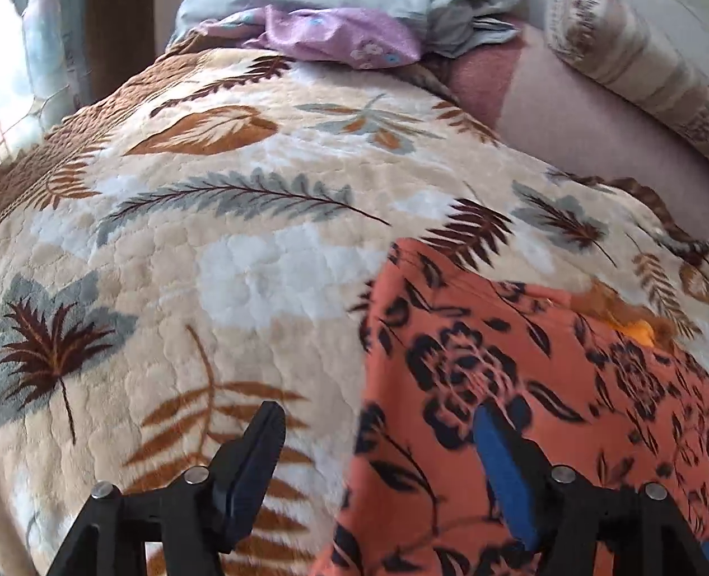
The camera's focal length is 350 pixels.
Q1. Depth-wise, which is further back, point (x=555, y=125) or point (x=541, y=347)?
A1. Point (x=555, y=125) is the farther one.

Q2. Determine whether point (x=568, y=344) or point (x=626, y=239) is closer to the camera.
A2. Point (x=568, y=344) is nearer the lens.

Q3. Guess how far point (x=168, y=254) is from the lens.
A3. I'd estimate 0.218 meters.

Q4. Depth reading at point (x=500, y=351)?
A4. About 0.188 meters from the camera.

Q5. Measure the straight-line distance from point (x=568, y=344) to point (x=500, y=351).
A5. It comes to 0.068 meters.

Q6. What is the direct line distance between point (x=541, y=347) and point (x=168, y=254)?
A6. My estimate is 0.264 meters.

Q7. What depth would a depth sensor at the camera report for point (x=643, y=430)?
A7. Estimated at 0.170 meters.

